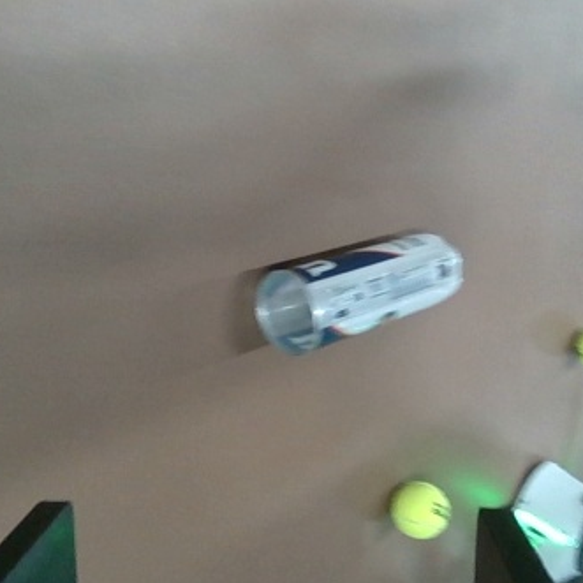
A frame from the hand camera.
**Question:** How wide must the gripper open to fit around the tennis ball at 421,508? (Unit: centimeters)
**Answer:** 7.2cm or so.

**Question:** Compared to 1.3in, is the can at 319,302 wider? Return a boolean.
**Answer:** true

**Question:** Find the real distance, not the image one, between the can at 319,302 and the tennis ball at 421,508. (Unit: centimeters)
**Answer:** I get 36.8cm.

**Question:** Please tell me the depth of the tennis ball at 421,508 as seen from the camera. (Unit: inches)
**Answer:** 31.9in.

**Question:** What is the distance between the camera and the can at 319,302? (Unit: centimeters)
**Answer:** That's 56.8cm.

